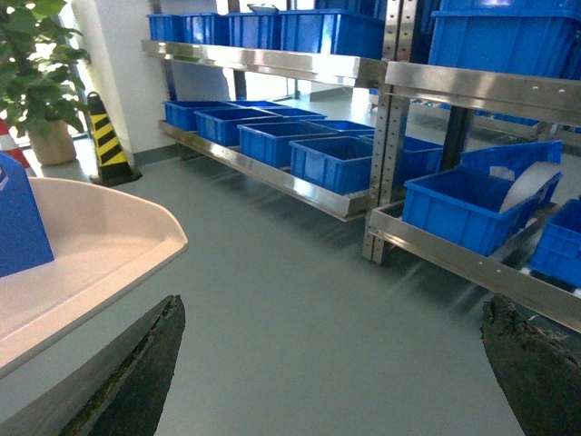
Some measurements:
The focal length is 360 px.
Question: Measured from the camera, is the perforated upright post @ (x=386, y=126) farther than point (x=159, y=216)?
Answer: yes

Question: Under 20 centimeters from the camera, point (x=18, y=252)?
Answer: no

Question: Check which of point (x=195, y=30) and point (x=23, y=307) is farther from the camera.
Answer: point (x=195, y=30)

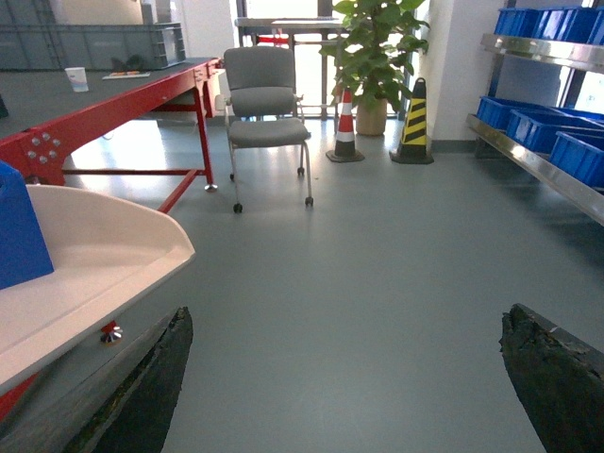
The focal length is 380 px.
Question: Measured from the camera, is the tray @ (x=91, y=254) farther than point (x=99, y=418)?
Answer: yes

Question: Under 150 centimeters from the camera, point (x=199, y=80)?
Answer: no

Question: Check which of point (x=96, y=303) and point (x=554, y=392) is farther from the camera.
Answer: point (x=96, y=303)

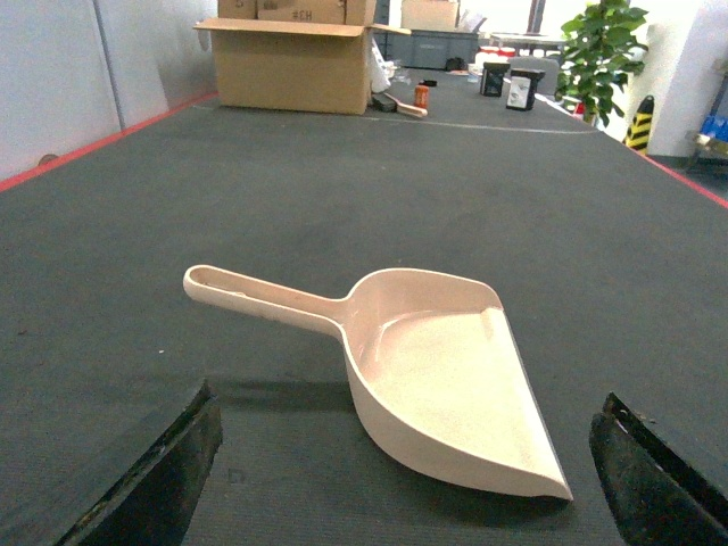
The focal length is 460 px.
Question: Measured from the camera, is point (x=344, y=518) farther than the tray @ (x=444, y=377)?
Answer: no

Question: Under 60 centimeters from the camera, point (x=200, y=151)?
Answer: no

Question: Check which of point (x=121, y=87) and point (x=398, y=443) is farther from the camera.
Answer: point (x=121, y=87)

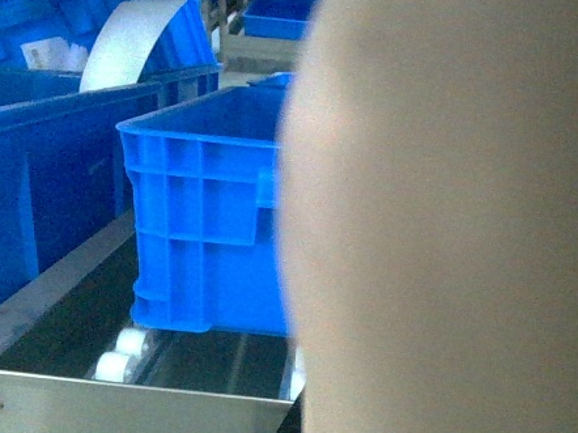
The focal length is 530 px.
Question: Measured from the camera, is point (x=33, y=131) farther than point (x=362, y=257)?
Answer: yes

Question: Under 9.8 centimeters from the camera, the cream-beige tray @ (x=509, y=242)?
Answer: yes

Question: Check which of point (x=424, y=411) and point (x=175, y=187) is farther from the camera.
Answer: point (x=175, y=187)

